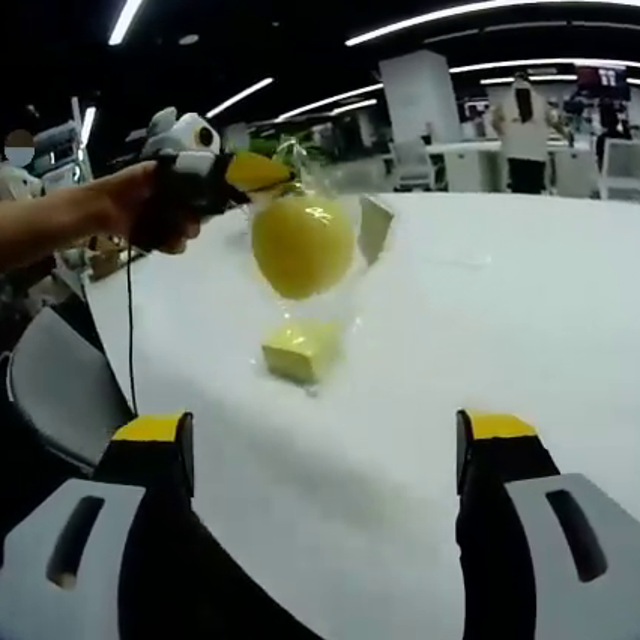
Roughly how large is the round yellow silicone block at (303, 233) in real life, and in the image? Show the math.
Physical size ≈ 6.8 cm
Edges: (303, 197), (303, 298)
Size in the image = 298 - 197 = 101 px
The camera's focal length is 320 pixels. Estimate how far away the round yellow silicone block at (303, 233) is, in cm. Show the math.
Distance = focal length × physical size / size in the image = 320 × 6.8 / 101 = 21.5 cm
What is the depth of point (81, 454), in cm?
18.5
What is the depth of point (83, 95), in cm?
288.0
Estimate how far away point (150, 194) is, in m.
0.267
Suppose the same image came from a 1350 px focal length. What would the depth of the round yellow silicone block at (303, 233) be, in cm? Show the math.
Distance = focal length × physical size / size in the image = 1350 × 6.8 / 101 = 90.9 cm
